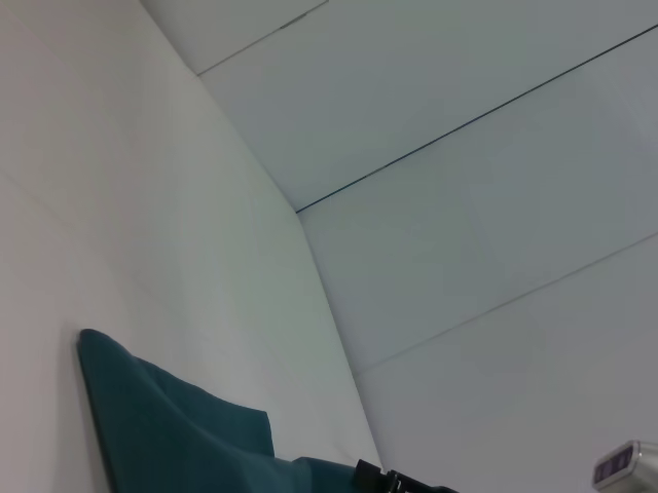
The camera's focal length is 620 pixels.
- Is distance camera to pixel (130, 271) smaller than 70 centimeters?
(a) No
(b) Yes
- (b) Yes
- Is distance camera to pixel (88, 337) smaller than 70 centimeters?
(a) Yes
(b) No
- (a) Yes
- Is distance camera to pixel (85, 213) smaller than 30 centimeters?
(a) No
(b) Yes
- (a) No
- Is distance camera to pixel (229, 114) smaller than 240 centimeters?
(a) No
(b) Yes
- (b) Yes
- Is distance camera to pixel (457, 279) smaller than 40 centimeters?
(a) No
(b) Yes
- (a) No
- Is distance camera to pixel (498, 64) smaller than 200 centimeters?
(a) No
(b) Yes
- (b) Yes
